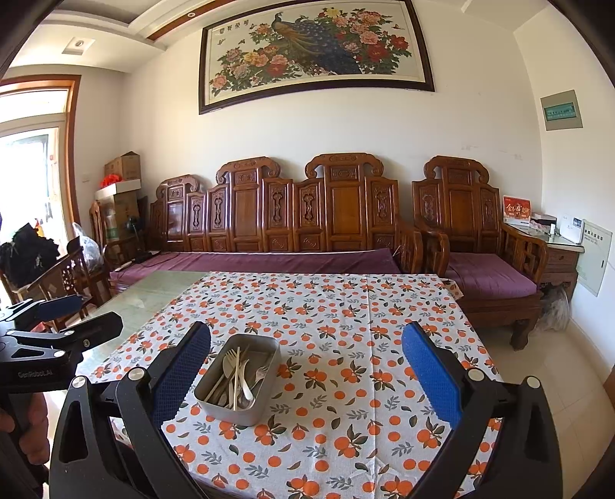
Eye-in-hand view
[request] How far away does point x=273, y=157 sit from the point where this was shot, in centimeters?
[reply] It's roughly 157.9 cm from the lens.
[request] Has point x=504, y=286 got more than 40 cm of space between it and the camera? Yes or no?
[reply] yes
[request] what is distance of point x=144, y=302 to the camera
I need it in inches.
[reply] I'd estimate 30.3 in.
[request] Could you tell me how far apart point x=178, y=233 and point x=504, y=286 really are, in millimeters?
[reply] It's about 2294 mm.
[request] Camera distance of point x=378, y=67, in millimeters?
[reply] 1181 mm or so.
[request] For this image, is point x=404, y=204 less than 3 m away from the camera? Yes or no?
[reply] yes
